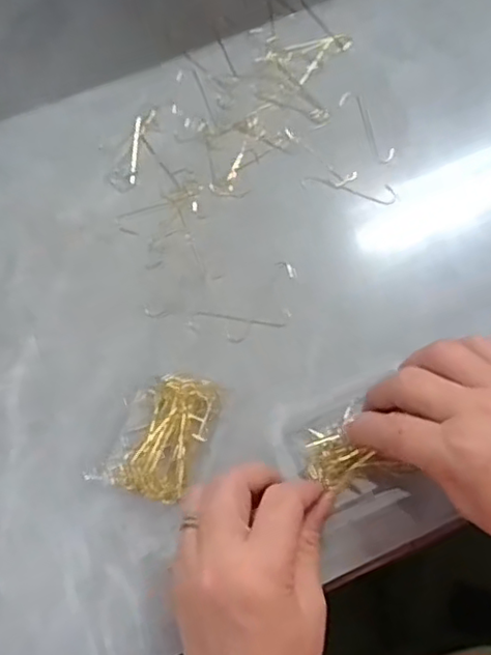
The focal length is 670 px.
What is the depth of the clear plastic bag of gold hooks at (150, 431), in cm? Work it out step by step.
Edge pixels: (187, 375), (136, 494)
True size ≈ 7.4 cm
Size in the image = √((187 - 136)² + (494 - 375)²) = 129 px
Distance from the camera = focal length × true size / size in the image = 670 × 7.4 / 129 = 38.4 cm
